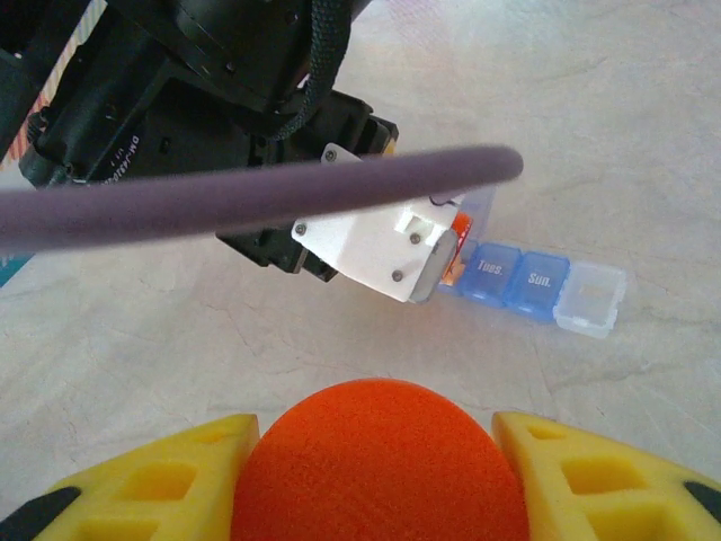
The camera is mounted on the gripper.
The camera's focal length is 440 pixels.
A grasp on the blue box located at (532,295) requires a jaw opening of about 2.6 cm.
